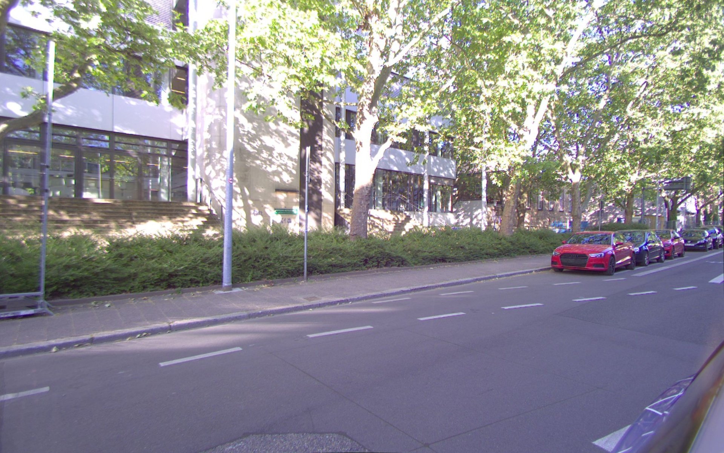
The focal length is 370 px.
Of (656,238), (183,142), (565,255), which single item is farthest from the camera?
(183,142)

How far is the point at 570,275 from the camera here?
11738 mm

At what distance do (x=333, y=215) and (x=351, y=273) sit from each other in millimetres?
10136

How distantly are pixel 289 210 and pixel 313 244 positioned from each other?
26.1 feet

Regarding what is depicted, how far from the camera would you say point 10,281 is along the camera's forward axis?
19.7 ft

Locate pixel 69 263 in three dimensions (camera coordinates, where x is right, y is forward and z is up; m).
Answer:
(-5.13, 6.68, -0.71)

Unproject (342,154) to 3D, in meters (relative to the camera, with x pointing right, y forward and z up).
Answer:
(-0.84, 21.45, 3.70)

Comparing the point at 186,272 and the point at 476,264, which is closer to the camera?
the point at 186,272

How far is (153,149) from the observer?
920 inches

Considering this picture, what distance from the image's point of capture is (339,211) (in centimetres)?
2101

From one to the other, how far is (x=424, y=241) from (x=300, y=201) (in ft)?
25.2

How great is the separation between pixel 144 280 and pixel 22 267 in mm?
1800

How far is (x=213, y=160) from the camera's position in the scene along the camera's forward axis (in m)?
16.6

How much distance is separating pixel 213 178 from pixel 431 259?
1013 centimetres

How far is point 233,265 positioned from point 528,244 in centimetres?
1353

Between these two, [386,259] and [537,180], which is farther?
[537,180]

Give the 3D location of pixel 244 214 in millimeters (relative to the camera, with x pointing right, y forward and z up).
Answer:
(-5053, 16759, 346)

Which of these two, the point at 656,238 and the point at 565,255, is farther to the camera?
the point at 656,238

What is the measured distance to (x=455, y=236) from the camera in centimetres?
1530

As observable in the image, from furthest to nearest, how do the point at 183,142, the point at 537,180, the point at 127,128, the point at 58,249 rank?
the point at 537,180, the point at 183,142, the point at 127,128, the point at 58,249

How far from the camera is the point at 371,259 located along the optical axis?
1115 centimetres

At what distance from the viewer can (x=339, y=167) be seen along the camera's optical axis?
2149 centimetres

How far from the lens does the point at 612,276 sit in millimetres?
11416
